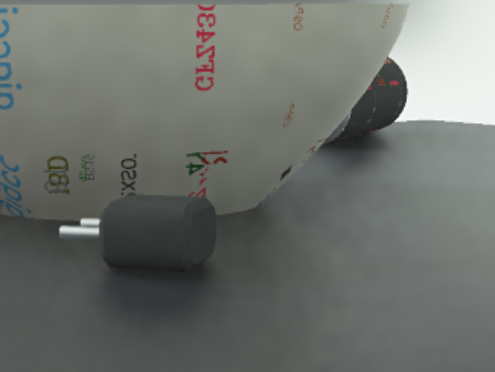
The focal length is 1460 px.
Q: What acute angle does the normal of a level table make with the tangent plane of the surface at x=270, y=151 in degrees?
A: 41
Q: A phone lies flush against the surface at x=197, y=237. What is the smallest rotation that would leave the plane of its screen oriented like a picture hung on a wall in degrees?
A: 0
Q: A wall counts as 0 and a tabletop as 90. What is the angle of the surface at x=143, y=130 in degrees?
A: 38
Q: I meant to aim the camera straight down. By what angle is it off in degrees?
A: 83
